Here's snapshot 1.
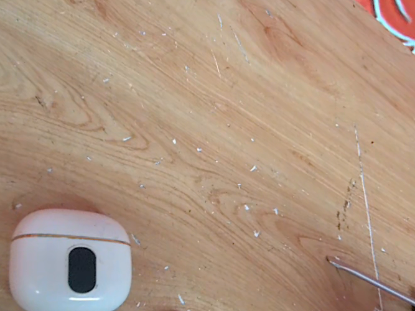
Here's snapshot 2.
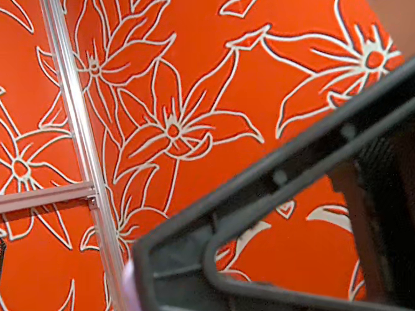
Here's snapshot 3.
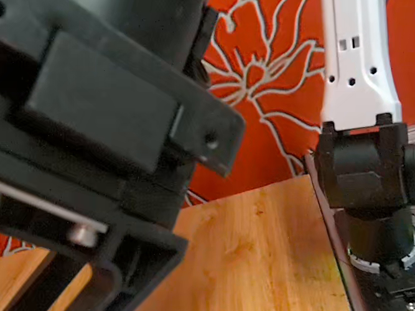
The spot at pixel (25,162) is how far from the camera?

0.087 m from the camera.

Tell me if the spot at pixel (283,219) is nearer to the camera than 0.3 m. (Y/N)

N.

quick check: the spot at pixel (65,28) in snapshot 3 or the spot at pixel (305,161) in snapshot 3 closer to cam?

Closer: the spot at pixel (65,28) in snapshot 3

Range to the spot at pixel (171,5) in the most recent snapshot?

Looks like 0.118 m.

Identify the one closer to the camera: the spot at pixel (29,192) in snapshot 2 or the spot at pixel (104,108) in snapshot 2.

Going with the spot at pixel (29,192) in snapshot 2.

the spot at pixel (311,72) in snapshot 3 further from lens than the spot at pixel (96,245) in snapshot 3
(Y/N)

Y.

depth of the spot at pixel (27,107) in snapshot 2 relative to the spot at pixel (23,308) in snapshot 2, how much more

Roughly 0.132 m.

